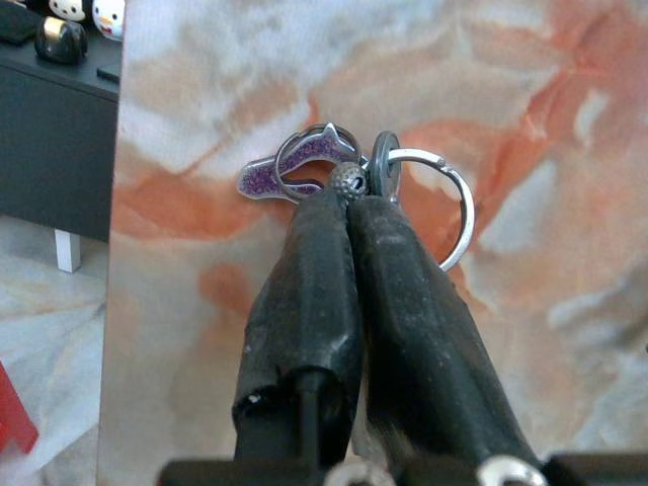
Prompt: Tell me the distance from the camera to the keys near (390, 178).
A. 0.122m
B. 0.180m
Response: A.

Prompt: From this vantage point, how far off is pixel (553, 27)?
A. 0.111m
B. 0.167m
Response: A.

Prompt: Pixel (201, 150) or pixel (80, 457): which one is farther away from the camera?
A. pixel (80, 457)
B. pixel (201, 150)
Response: A.

